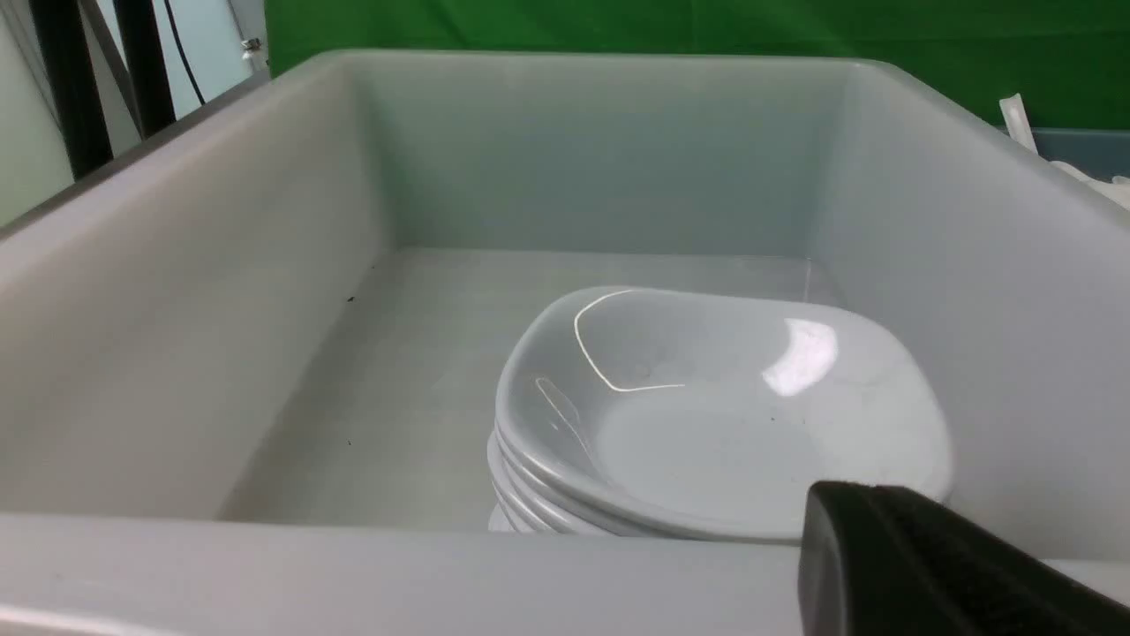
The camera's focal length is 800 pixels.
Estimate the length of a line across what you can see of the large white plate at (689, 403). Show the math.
True size ≈ 12.6 cm
Edge pixels: (496, 397), (948, 438)
Apparent size = √((948 − 496)² + (438 − 397)²) = 454 px
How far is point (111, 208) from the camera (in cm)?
32.4
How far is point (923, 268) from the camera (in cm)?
44.6
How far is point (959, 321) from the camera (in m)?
0.399
